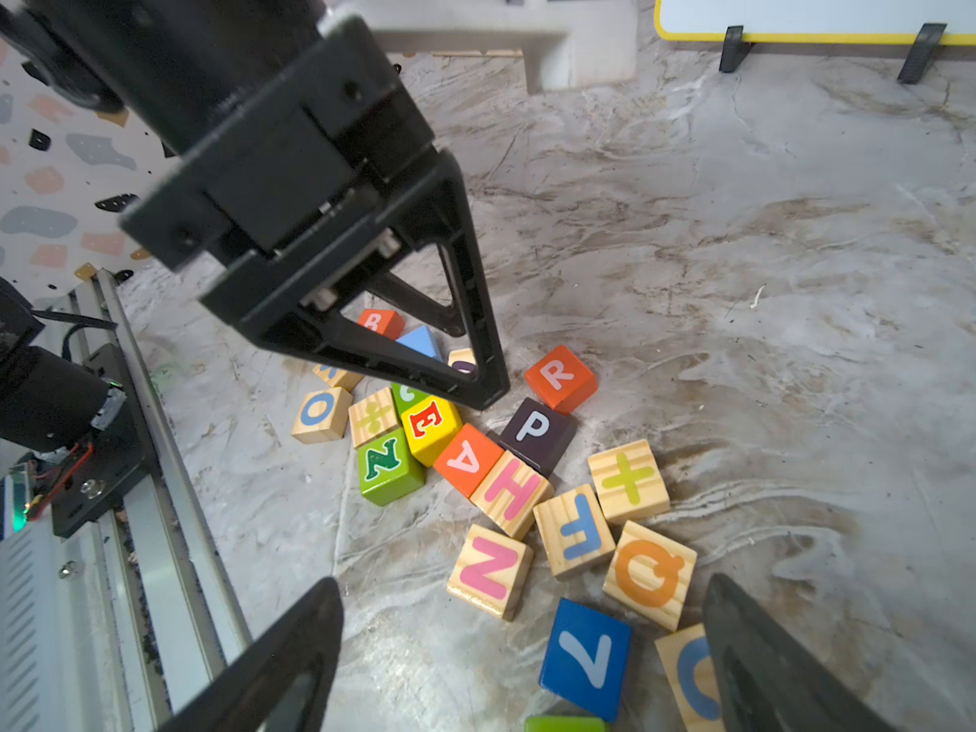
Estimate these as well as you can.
### What's the actual width across the glared wood block at 493,560? [centimetres]
3.2 centimeters

### Report the depth value at the glared wood block at 493,560. [centimetres]
18.5 centimeters

